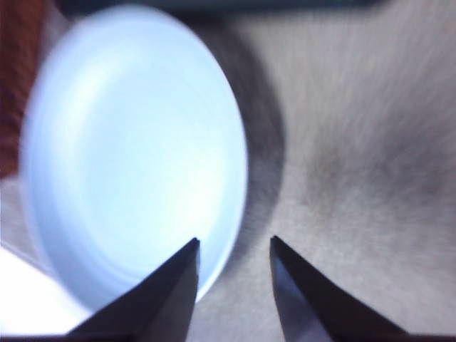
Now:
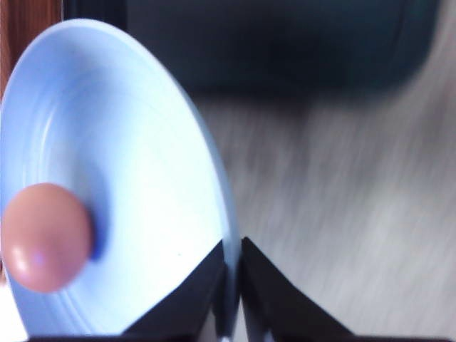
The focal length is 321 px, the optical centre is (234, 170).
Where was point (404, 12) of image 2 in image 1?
out of view
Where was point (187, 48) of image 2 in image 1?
out of view
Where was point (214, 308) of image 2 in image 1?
on the gripper
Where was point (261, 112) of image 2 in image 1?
[255, 16]
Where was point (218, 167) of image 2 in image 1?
moved
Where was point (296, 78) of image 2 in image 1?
out of view
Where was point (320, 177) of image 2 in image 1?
[312, 78]
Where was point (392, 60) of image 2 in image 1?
out of view
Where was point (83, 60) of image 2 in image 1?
out of view
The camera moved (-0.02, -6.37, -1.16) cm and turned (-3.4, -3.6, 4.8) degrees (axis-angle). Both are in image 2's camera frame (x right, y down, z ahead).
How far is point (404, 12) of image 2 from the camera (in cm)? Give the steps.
In image 1: out of view, so can't triangulate
Estimated depth ≈ 13.7 cm
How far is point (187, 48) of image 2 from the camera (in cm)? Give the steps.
In image 1: out of view, so can't triangulate
Estimated depth ≈ 20.2 cm
